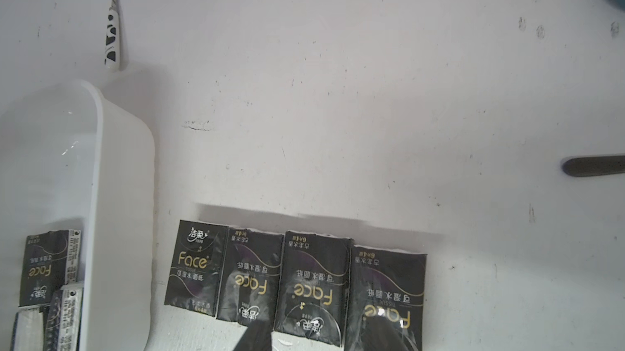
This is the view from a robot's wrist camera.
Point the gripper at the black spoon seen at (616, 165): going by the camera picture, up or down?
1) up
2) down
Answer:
1)
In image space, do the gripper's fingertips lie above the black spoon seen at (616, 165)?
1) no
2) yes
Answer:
1)
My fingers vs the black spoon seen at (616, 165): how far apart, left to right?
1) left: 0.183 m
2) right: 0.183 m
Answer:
2)
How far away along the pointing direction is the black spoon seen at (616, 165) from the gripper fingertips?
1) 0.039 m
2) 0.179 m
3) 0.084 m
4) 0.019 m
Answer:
3)
